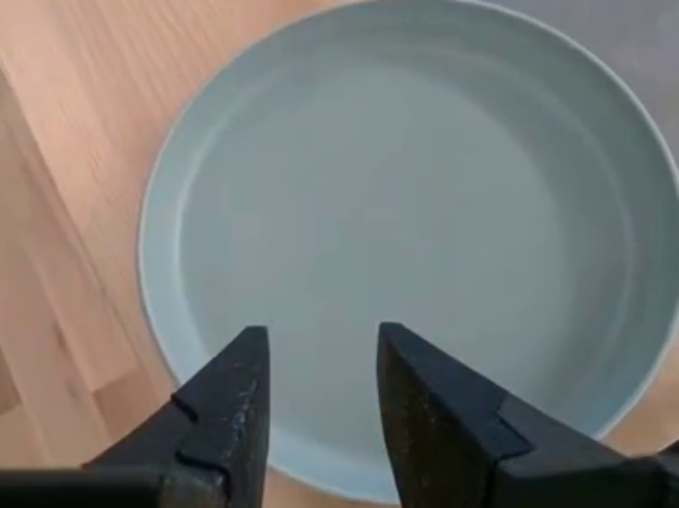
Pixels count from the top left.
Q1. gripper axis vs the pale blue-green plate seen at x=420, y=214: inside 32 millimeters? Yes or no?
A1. No.

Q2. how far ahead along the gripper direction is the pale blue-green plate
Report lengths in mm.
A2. 119

